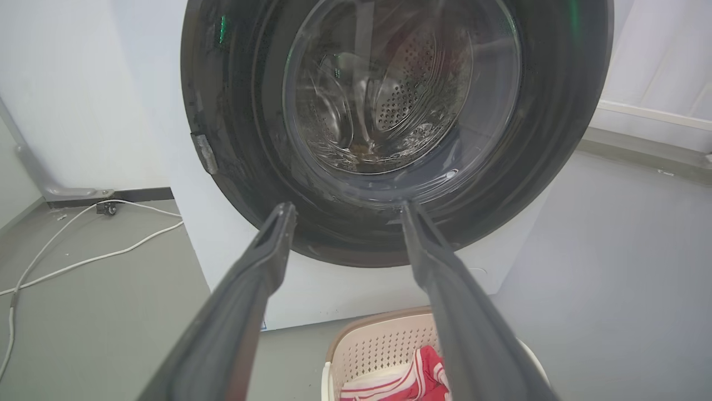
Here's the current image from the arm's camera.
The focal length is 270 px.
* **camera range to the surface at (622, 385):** 20.1 in
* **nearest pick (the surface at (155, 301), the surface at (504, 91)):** the surface at (504, 91)
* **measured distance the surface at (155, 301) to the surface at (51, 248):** 18.9 in
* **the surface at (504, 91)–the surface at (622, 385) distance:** 25.4 in
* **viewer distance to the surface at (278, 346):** 22.8 in
